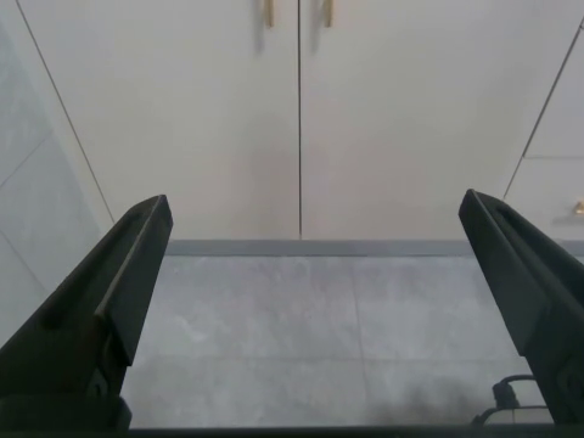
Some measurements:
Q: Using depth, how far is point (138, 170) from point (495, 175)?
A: Around 68.6 cm
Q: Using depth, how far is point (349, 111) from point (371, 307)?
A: Around 45.3 cm
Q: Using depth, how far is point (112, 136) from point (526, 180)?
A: Around 78.1 cm
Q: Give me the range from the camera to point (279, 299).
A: Around 92.4 cm
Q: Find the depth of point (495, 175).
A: Around 76.1 cm
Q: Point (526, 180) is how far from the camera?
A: Around 76.9 cm
